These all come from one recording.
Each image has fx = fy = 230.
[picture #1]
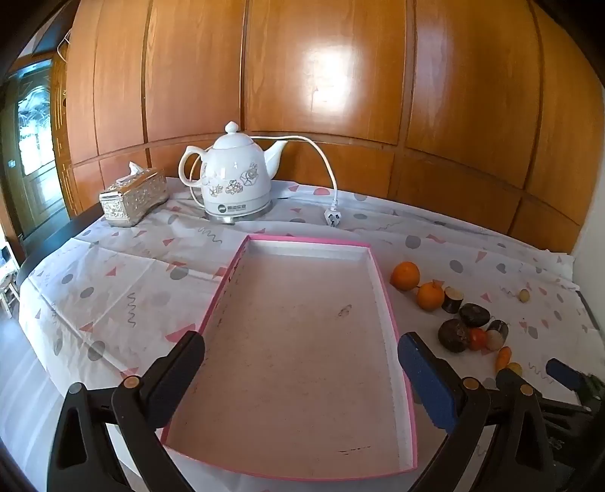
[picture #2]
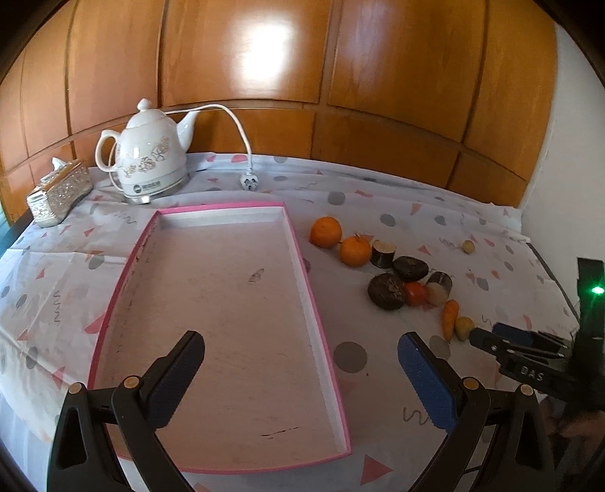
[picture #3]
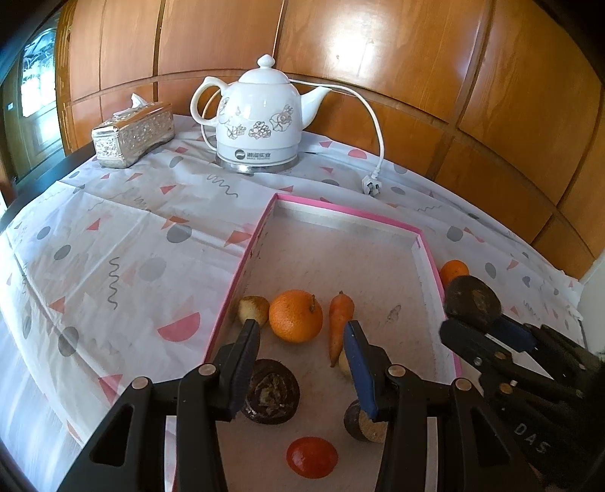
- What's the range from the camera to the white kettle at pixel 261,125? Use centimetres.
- roughly 29.2 cm
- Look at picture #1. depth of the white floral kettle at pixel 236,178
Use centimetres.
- roughly 39.7 cm
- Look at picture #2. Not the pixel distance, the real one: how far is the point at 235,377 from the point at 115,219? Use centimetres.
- roughly 33.8 cm
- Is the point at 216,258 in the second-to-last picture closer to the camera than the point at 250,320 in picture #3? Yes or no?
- no
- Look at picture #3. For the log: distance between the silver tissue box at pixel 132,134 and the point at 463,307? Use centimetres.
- roughly 54.2 cm
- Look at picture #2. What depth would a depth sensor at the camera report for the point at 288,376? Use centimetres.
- roughly 16.8 cm
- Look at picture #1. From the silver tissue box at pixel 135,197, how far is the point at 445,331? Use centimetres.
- roughly 64.3 cm
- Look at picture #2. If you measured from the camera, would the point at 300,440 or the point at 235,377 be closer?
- the point at 300,440
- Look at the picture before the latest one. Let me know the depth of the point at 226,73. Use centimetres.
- roughly 35.6 cm
